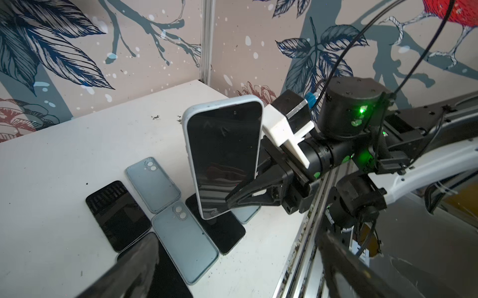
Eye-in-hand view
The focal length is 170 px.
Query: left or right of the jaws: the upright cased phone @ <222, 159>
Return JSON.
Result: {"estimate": "left"}
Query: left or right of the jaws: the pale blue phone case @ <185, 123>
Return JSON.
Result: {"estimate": "left"}
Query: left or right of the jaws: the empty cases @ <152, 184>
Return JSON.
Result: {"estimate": "left"}
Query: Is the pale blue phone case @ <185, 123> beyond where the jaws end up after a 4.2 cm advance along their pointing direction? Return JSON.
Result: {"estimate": true}
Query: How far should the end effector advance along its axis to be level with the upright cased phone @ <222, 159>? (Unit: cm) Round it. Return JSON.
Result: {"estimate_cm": 9}
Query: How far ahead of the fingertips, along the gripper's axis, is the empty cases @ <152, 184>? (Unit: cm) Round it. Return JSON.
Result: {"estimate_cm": 27}
